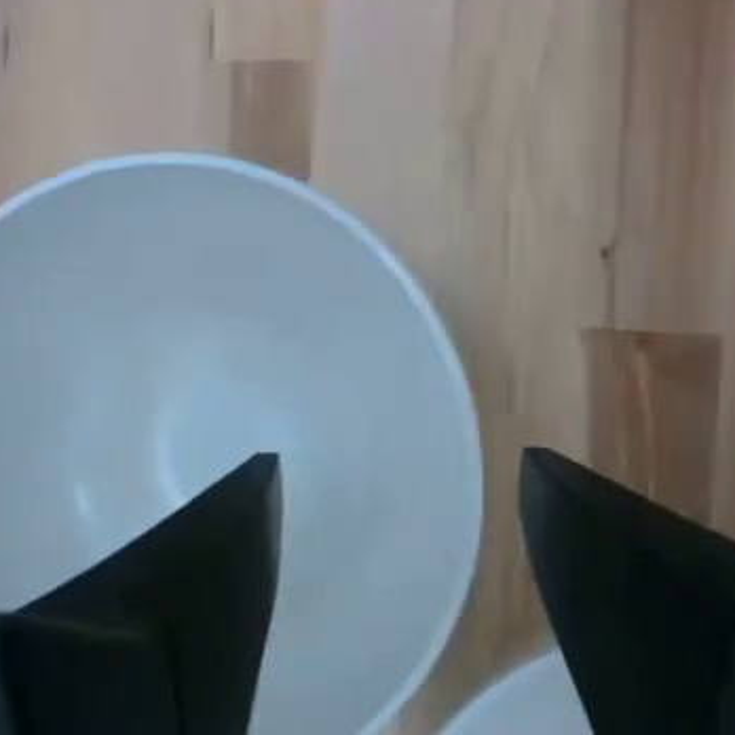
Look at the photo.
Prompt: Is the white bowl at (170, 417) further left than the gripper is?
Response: yes

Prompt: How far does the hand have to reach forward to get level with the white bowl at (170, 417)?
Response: approximately 0.104 m

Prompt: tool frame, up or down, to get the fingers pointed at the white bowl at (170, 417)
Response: down

